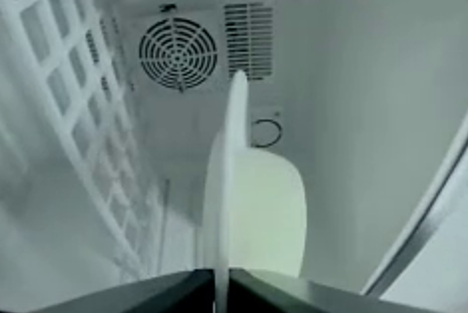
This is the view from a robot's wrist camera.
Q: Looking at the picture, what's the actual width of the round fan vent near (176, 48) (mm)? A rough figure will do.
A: About 79 millimetres, judging by the image.
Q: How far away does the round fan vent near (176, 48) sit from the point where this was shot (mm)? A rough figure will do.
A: 290 millimetres, roughly.
